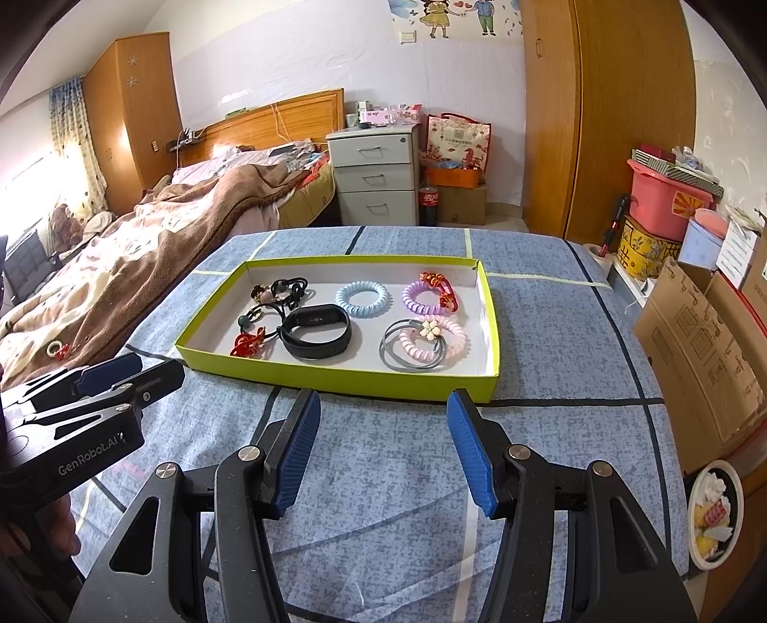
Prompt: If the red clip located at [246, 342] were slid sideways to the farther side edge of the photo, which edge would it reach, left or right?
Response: right

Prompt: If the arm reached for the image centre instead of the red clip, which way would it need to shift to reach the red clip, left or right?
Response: left

